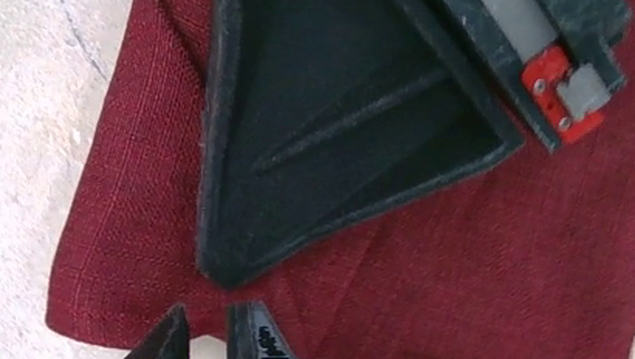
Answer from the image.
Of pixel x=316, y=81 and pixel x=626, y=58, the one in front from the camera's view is pixel x=316, y=81.
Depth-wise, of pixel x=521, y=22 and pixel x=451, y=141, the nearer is pixel x=521, y=22.
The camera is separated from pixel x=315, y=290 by nineteen centimetres.
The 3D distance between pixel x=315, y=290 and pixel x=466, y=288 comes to four centimetres.
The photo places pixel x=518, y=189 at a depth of twenty centimetres.
